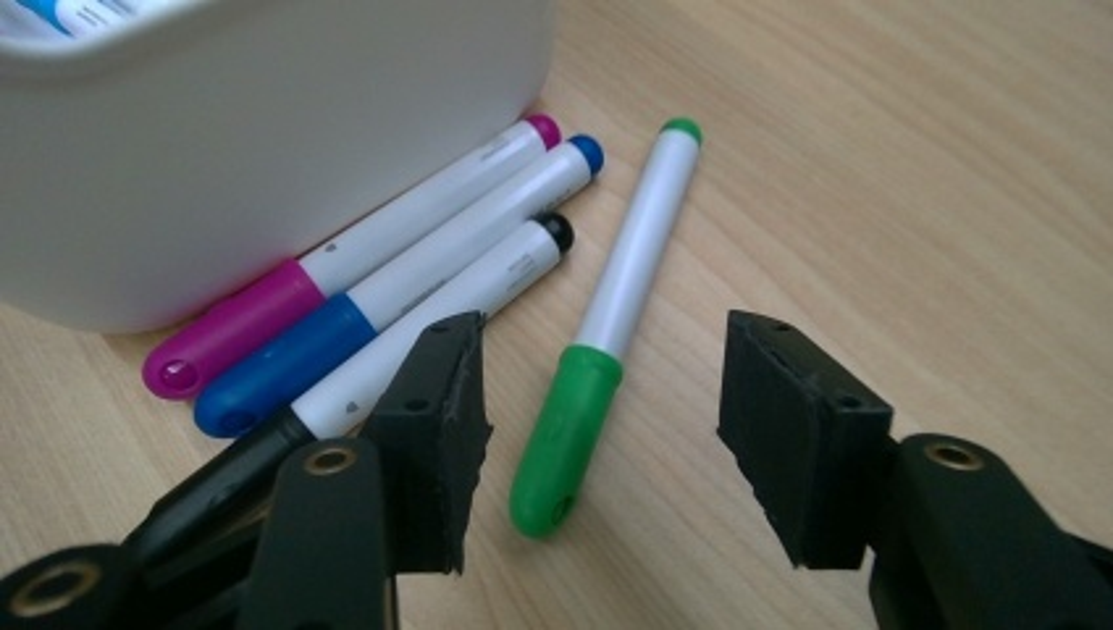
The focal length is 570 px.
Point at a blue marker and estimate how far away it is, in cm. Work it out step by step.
Position in the image: (279, 371)
Edges: (200, 427), (600, 147)
Apparent size = √((600 - 200)² + (427 - 147)²) = 488 px
Actual size ≈ 13.3 cm
Depth = focal length × actual size / apparent size = 570 × 13.3 / 488 = 15.5 cm
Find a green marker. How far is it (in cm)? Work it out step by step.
Position in the image: (589, 371)
Edges: (583, 318), (632, 336)
Apparent size = √((632 - 583)² + (336 - 318)²) = 52 px
Actual size ≈ 1.4 cm
Depth = focal length × actual size / apparent size = 570 × 1.4 / 52 = 15.3 cm
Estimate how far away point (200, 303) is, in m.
0.15
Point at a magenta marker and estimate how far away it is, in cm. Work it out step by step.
Position in the image: (255, 311)
Edges: (151, 387), (542, 116)
Apparent size = √((542 - 151)² + (387 - 116)²) = 476 px
Actual size ≈ 13.1 cm
Depth = focal length × actual size / apparent size = 570 × 13.1 / 476 = 15.7 cm
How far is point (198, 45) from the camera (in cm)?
9.7
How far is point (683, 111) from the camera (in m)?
0.20
